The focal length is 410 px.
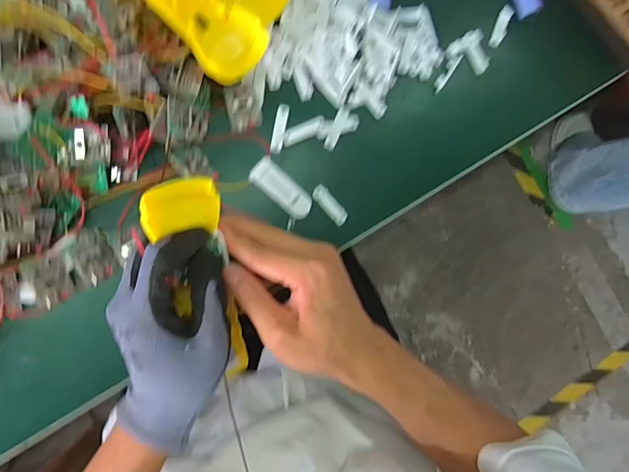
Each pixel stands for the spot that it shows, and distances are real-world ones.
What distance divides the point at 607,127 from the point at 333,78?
1.194 metres

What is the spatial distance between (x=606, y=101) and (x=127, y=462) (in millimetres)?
1425

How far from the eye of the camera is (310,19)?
0.345 m

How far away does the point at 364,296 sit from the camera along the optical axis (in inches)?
23.02

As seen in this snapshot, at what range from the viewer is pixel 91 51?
26.7 centimetres

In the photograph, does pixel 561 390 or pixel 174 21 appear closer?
pixel 174 21

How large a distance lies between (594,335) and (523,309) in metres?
0.232

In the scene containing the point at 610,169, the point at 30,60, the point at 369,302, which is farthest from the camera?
the point at 610,169

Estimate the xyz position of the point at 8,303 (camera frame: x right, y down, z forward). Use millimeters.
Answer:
(-227, 50, 300)

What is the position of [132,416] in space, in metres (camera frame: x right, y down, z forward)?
(-0.126, 0.125, 0.284)

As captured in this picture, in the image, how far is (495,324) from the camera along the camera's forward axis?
3.889 ft

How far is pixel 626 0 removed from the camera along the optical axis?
0.367m

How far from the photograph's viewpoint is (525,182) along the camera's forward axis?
1187mm

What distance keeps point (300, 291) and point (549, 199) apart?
1148 mm

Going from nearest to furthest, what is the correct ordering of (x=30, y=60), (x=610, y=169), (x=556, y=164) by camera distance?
(x=30, y=60)
(x=610, y=169)
(x=556, y=164)

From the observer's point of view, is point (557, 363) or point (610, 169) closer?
point (610, 169)

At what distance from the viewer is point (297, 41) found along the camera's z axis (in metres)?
0.345

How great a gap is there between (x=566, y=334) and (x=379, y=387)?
3.777ft

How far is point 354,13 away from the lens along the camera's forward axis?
0.353 meters

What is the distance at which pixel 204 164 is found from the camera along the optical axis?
1.085 feet

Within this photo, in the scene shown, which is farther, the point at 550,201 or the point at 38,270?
the point at 550,201

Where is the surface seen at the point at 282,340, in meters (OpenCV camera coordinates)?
(-0.022, 0.069, 0.276)

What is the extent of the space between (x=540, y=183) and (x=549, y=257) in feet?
0.705
